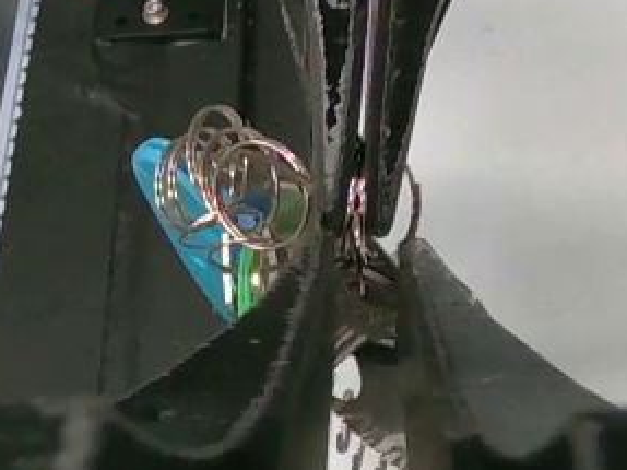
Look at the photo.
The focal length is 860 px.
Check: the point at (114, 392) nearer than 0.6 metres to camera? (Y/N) Y.
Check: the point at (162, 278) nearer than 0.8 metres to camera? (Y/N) Y.
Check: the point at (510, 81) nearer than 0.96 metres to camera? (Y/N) Y.
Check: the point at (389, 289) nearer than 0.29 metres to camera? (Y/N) Y.
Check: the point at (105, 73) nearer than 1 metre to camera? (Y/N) Y.
